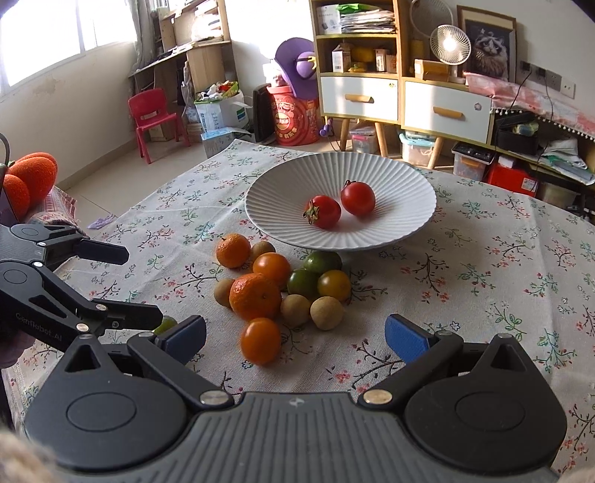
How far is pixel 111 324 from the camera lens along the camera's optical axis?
0.460ft

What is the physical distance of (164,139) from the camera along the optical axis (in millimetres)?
1990

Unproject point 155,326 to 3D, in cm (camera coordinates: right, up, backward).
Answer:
(-9.7, -5.1, -17.0)

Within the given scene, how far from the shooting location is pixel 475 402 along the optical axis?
4.4 centimetres

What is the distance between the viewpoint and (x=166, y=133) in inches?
77.13

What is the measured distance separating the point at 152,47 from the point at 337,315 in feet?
8.855

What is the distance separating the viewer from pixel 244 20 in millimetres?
1267

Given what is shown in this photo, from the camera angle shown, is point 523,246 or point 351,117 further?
point 351,117

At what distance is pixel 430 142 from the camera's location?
1.023 m

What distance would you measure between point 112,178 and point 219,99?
0.921 meters

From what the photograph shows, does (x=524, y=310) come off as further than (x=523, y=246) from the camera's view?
No

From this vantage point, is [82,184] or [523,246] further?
[82,184]

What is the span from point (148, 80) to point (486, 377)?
260.2cm

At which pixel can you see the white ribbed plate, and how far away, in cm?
(275,227), 26.5 cm

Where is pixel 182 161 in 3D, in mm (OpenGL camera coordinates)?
(-685, 552, -1520)

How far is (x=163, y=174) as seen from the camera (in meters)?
1.405

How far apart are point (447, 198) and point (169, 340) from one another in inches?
14.31

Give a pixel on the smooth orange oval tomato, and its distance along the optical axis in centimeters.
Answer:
(260, 341), 18.7 centimeters

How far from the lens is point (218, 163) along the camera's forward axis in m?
0.502
